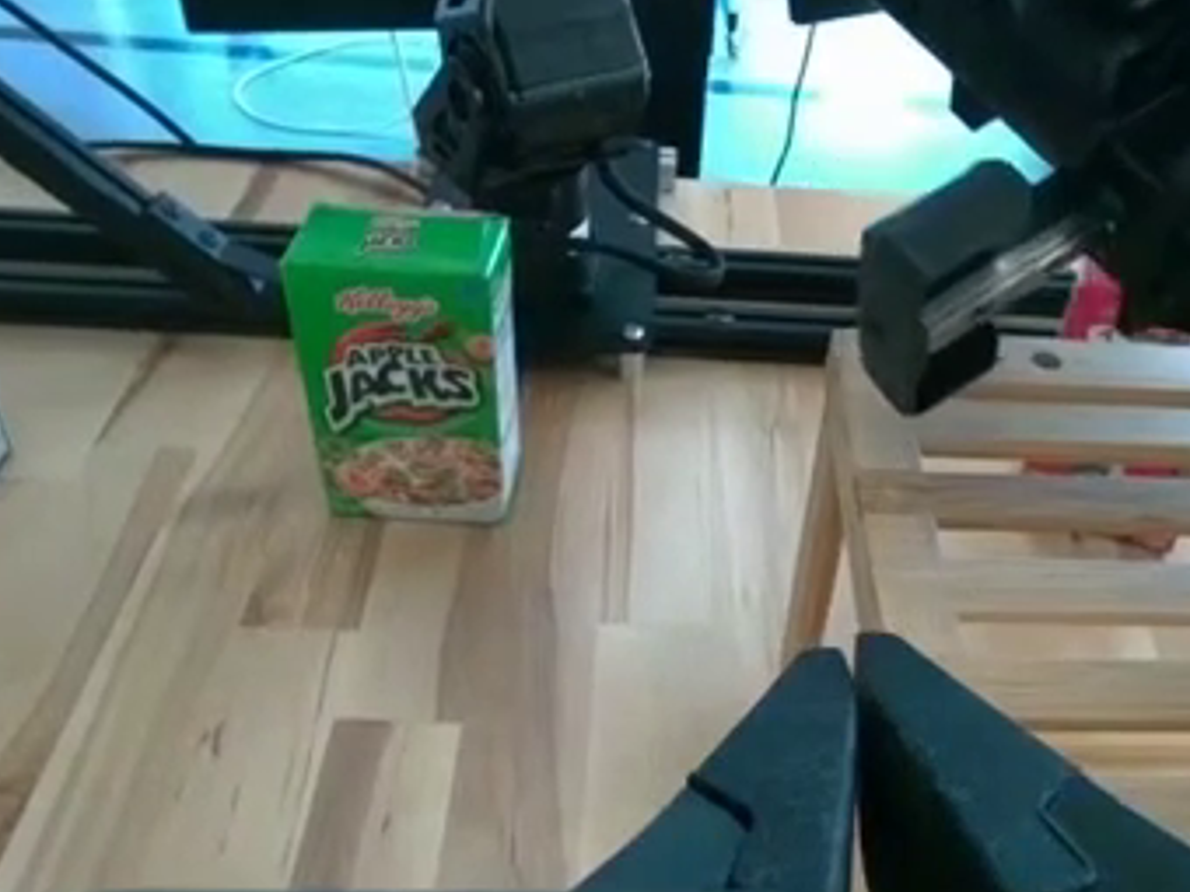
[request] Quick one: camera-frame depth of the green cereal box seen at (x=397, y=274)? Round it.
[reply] Roughly 15 in from the viewpoint.
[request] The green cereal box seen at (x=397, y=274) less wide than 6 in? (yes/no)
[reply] Yes.
